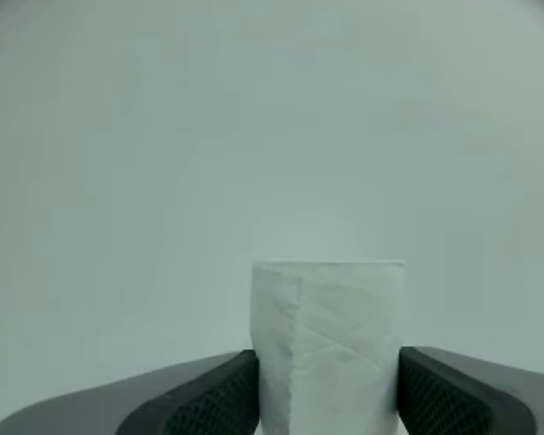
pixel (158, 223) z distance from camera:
18 cm
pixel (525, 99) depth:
23 cm
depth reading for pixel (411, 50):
24 cm
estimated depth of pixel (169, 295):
17 cm
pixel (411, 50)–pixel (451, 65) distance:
6 cm
